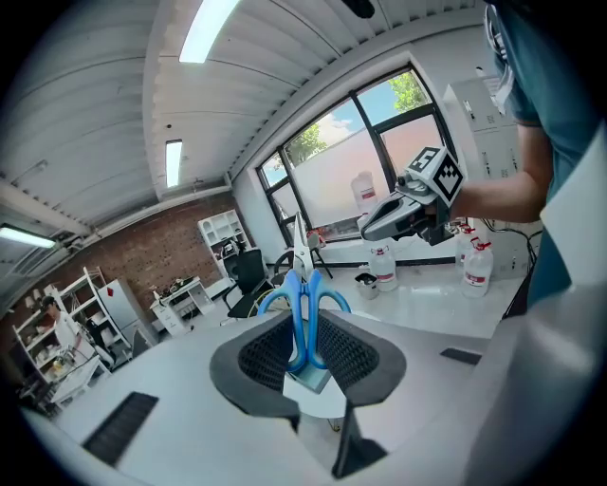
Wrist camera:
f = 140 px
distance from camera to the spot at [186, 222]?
Estimated at 3.231 m.

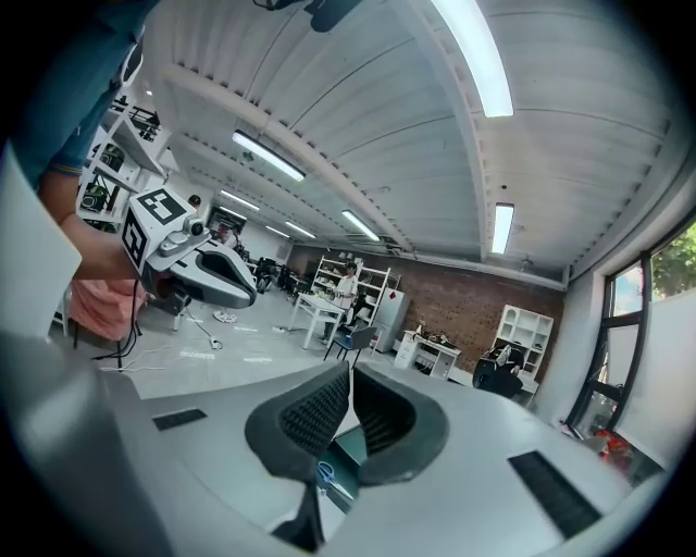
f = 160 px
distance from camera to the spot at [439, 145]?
Estimated at 1.449 m.

